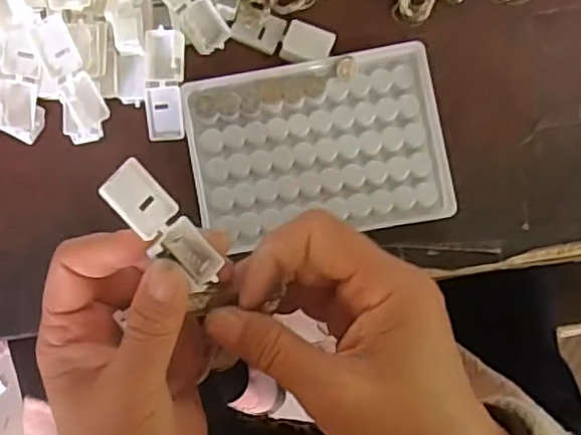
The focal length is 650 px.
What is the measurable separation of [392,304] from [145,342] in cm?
9.3

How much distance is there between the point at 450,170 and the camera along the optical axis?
35.9 cm

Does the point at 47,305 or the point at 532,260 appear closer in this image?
the point at 47,305

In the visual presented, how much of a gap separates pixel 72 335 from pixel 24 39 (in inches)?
6.17

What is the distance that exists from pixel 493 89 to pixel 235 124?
0.139 m

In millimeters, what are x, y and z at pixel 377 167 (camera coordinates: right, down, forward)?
(43, -25, 360)

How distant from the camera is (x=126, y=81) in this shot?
34.6 cm

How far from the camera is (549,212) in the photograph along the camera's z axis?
1.223ft

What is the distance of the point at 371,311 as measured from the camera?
24.9cm

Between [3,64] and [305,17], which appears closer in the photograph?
[3,64]

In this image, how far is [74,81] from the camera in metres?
0.326

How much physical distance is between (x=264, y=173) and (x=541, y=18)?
0.557 feet

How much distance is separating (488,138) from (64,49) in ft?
0.738

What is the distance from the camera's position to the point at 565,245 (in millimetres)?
372

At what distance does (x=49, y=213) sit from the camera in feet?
1.122

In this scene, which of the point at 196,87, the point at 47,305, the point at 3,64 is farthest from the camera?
the point at 196,87

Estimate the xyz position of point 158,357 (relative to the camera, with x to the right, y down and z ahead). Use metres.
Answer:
(-0.051, 0.054, 0.243)

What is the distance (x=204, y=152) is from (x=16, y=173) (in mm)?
104

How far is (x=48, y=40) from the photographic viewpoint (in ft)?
1.042

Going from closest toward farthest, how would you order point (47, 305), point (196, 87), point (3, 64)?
1. point (47, 305)
2. point (3, 64)
3. point (196, 87)

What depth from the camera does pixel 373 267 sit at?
9.96 inches

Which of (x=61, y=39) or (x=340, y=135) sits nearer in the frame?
(x=61, y=39)

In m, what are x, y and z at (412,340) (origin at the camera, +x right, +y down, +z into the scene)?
(0.044, 0.046, 0.248)
